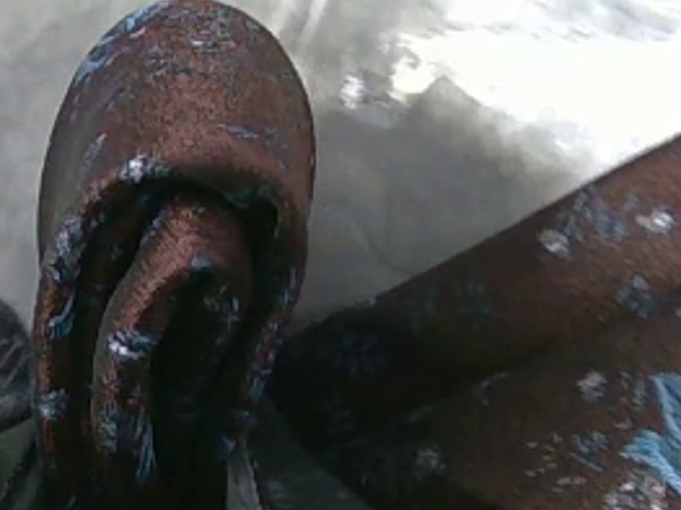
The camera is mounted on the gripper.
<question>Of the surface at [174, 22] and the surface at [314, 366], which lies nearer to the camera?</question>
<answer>The surface at [174, 22] sits closer.</answer>
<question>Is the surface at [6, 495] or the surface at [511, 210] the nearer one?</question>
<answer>It looks like the surface at [6, 495] is nearer.</answer>
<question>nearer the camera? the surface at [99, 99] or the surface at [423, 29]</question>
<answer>The surface at [99, 99], by the look of it.</answer>
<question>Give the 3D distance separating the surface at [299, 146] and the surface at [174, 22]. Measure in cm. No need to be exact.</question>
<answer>~2 centimeters</answer>
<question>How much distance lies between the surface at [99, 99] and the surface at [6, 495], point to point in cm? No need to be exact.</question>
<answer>I'd say 4 centimeters.</answer>
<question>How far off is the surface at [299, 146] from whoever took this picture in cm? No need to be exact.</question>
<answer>It's 11 centimeters away.</answer>
